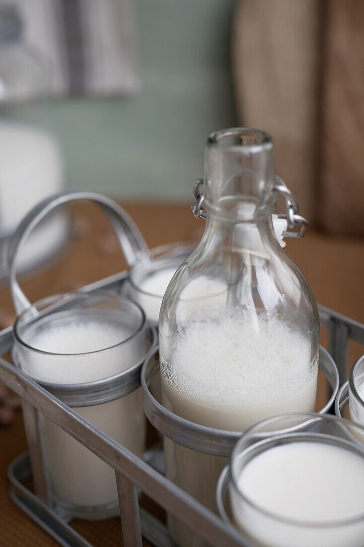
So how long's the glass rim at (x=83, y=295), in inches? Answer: About 3.0 inches
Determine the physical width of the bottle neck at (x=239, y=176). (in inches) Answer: About 1.2 inches
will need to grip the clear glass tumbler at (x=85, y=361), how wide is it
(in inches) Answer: About 2.7 inches
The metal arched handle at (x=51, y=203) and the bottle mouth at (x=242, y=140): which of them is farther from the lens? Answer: The metal arched handle
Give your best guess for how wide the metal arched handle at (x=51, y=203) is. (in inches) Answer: About 3.0 inches
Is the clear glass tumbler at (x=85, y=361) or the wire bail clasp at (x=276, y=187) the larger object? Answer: The clear glass tumbler
